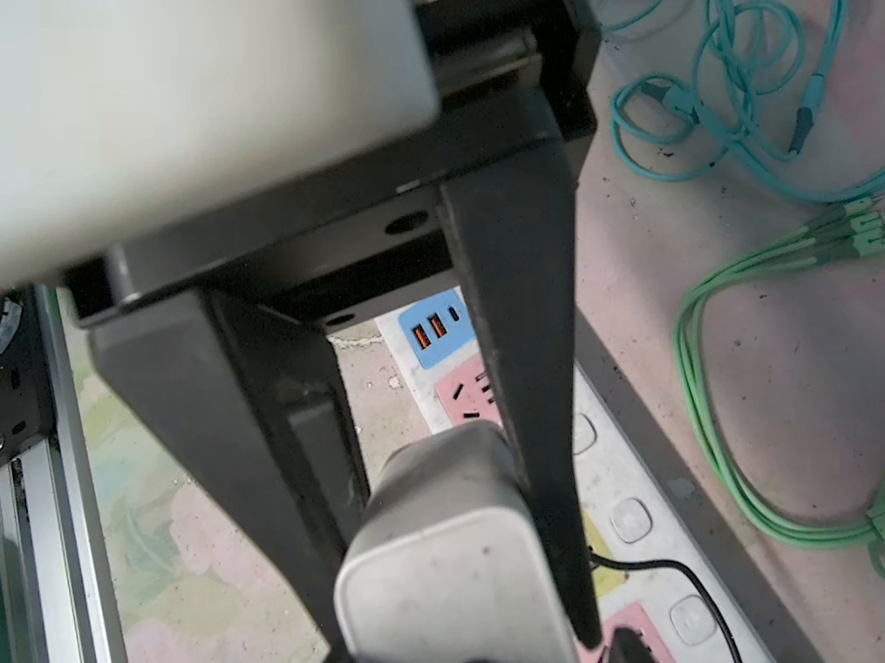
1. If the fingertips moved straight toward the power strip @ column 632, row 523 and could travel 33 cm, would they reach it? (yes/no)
yes
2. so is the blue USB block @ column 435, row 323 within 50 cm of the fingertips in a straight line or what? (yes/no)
yes
